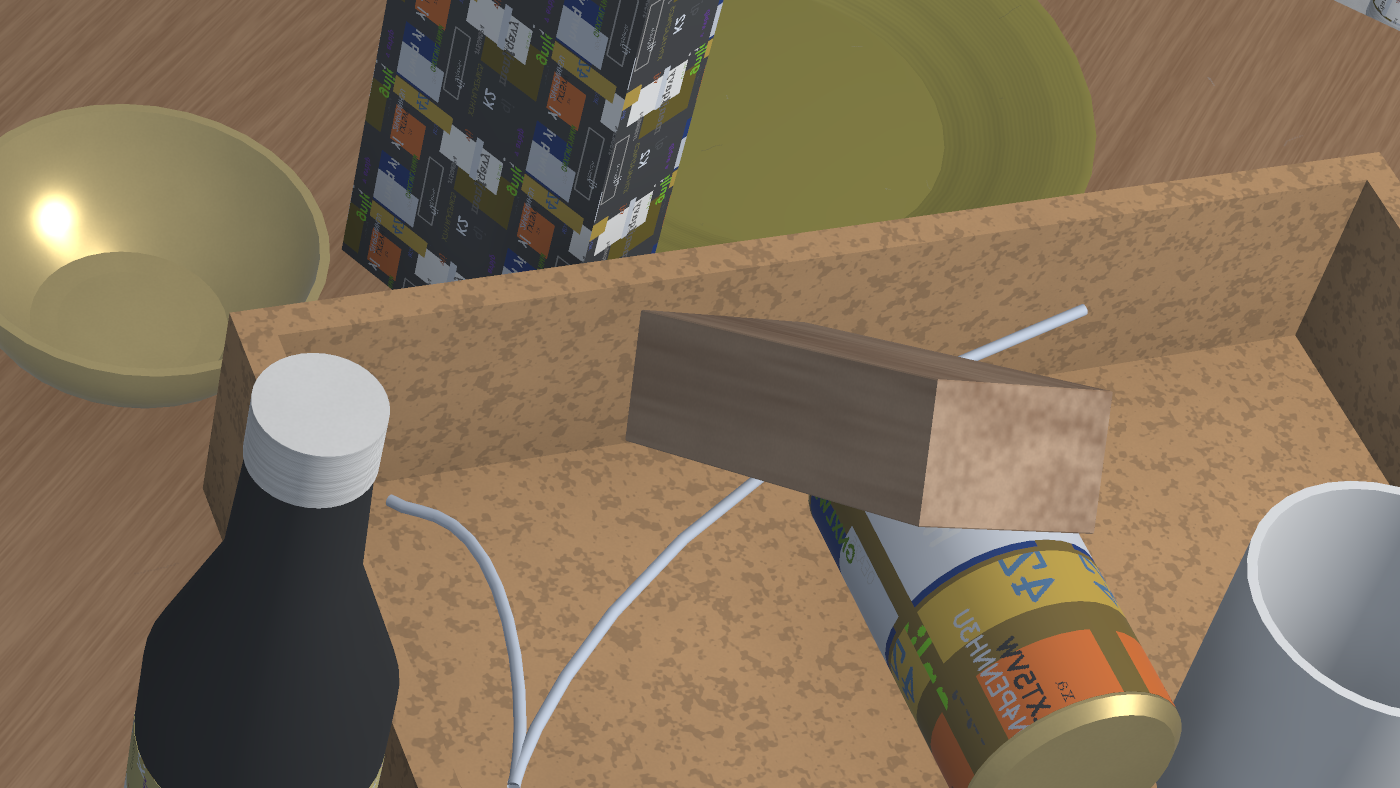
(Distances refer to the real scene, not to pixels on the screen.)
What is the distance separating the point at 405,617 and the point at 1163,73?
1.265 ft

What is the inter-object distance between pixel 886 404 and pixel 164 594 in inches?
9.29

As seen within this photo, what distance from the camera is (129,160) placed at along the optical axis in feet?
3.656

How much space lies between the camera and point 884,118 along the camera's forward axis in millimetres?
1230

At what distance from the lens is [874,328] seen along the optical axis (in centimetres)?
111.1

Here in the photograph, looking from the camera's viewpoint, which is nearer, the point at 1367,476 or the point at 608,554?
the point at 608,554

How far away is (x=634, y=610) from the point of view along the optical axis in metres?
1.063

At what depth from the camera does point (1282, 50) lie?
4.277ft

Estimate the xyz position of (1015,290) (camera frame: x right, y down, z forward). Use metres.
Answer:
(0.097, -0.032, 1.123)

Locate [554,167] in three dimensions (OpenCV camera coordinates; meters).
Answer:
(-0.042, -0.065, 1.053)

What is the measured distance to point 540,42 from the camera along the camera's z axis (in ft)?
3.380

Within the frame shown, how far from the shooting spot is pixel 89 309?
3.606 ft

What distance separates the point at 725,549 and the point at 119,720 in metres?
0.192

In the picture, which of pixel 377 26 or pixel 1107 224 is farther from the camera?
pixel 377 26

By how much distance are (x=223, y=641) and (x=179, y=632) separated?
16mm

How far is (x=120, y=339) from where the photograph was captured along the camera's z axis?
109.3 centimetres

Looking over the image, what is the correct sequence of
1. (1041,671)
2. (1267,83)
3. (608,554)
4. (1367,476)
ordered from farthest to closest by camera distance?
(1267,83) > (1367,476) > (608,554) > (1041,671)
